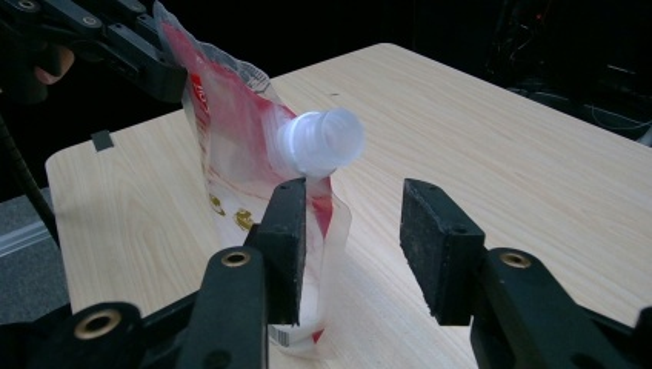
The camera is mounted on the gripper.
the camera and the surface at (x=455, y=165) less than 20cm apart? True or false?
False.
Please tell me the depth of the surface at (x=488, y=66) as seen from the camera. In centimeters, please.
153.1
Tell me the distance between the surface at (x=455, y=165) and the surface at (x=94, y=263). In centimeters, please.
38.1
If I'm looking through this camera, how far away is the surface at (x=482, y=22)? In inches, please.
53.7
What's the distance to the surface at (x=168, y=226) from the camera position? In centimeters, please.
32.8
